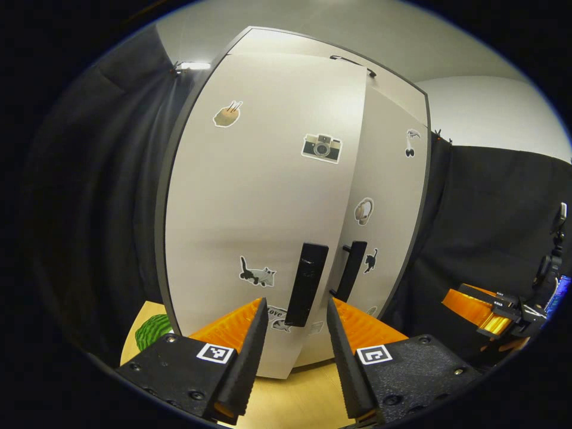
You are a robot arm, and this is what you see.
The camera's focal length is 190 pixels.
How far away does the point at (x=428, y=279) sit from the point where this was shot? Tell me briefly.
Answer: The point at (x=428, y=279) lies at roughly 56.7cm from the camera.
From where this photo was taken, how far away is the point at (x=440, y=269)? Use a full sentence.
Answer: Seen from the camera, the point at (x=440, y=269) lies at a depth of 52.9cm.
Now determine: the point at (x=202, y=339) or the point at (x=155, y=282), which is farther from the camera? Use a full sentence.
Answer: Of the point at (x=202, y=339) and the point at (x=155, y=282), the camera is farther from the point at (x=155, y=282).
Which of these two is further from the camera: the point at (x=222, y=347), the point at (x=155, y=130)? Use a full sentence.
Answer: Between the point at (x=155, y=130) and the point at (x=222, y=347), the one that lies farther from the camera is the point at (x=155, y=130).
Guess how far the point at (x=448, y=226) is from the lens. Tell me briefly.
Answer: The camera is separated from the point at (x=448, y=226) by 55.7cm.
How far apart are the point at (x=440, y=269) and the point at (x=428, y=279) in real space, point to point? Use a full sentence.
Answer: In the real scene, the point at (x=440, y=269) and the point at (x=428, y=279) are separated by 7.5cm, point to point.
